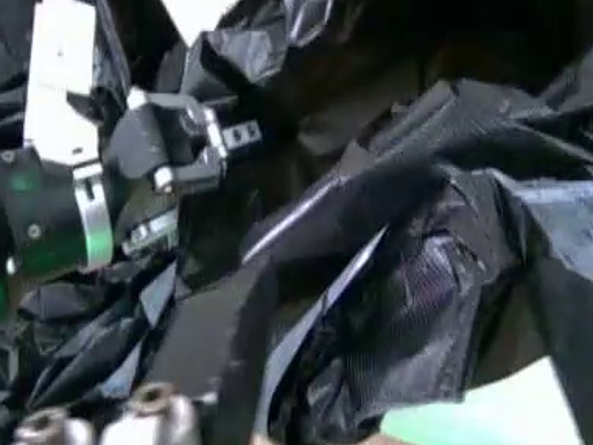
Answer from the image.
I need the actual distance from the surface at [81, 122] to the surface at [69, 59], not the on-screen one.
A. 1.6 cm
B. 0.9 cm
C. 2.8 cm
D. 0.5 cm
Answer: C. 2.8 cm
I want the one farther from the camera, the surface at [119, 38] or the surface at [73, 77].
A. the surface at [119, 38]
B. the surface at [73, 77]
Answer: A. the surface at [119, 38]
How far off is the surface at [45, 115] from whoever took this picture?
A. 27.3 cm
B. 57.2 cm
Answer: A. 27.3 cm
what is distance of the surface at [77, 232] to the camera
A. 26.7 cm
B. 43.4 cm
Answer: A. 26.7 cm
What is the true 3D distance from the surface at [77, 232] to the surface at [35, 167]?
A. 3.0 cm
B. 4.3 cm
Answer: A. 3.0 cm
